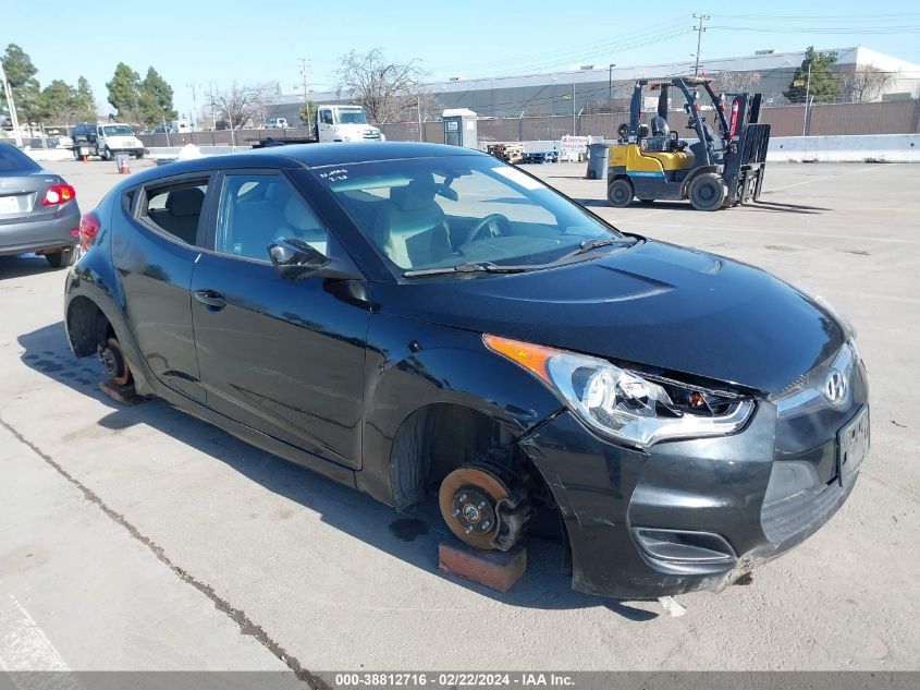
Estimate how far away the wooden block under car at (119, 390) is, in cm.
478.1
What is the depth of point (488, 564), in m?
2.744
